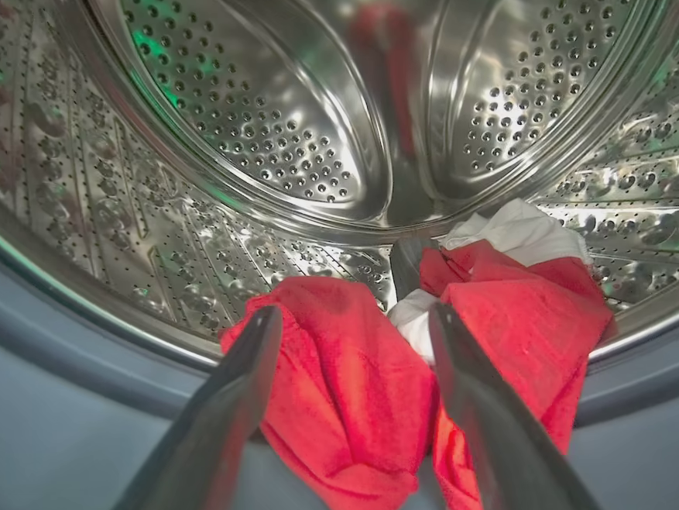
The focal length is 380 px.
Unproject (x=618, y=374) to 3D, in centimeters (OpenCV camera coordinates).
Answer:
(10.0, 4.3, 12.7)

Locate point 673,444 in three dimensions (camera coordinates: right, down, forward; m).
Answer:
(0.105, 0.059, 0.107)

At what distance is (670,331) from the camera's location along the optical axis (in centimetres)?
12.2

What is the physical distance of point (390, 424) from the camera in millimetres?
136

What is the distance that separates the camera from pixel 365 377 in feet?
0.470

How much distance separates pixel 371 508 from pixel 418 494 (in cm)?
2.2

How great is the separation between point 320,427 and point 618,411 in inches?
4.18

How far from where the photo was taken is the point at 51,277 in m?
0.163

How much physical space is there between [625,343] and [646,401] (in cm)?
2.0

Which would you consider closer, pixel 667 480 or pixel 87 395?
pixel 667 480

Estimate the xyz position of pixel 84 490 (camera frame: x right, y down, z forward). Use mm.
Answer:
(-85, 78, 120)

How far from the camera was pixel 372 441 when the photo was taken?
13.3cm

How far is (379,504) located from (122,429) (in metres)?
0.099

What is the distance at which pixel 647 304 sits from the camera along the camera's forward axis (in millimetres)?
132

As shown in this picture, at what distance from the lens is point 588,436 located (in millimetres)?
125

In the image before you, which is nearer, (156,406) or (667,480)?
(667,480)

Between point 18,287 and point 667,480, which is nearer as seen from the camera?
point 667,480

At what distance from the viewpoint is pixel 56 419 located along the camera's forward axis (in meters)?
0.130

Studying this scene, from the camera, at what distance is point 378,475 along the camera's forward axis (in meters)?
0.127

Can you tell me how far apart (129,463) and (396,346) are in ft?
0.354
